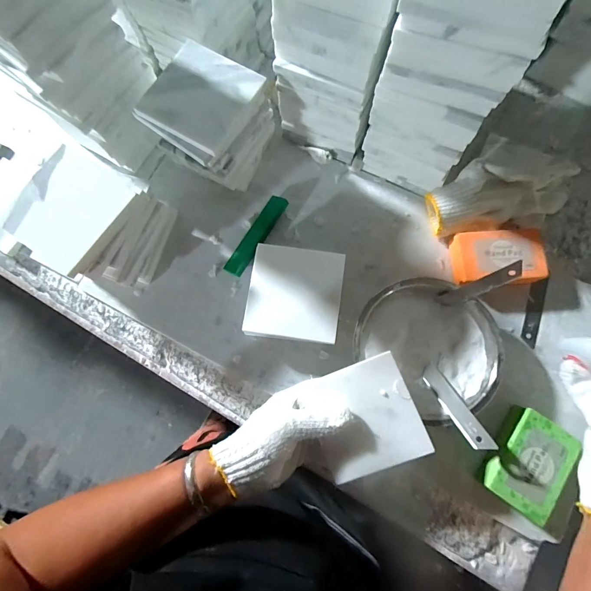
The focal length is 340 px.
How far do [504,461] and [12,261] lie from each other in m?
0.63

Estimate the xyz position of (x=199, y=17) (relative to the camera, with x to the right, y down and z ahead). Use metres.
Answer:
(-0.104, -0.300, 0.371)

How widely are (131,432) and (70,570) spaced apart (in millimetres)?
976

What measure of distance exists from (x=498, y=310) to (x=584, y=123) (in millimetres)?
295

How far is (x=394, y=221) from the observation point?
0.43 metres

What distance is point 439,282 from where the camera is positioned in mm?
375

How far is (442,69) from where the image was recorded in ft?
0.89

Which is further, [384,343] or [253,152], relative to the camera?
[253,152]

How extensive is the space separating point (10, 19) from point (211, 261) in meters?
0.26

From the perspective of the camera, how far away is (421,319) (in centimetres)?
37.6

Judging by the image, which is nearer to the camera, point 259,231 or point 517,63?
point 517,63

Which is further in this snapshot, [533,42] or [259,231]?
[259,231]

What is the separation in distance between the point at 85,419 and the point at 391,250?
3.937 ft

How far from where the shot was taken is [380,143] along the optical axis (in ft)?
1.27

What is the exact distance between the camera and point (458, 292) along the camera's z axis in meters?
0.37

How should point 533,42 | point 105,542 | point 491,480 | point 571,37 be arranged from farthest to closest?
point 571,37
point 491,480
point 105,542
point 533,42

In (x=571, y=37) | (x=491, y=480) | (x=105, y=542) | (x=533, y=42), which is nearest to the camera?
(x=533, y=42)

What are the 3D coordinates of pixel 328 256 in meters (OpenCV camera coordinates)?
(0.037, -0.044, 0.386)

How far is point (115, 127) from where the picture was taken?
0.39m

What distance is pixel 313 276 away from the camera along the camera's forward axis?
0.38m

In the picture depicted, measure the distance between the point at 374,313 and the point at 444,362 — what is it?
0.10 metres

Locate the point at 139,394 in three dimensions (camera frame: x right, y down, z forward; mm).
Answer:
(-529, 336, 1169)

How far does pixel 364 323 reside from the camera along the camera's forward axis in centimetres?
37.2
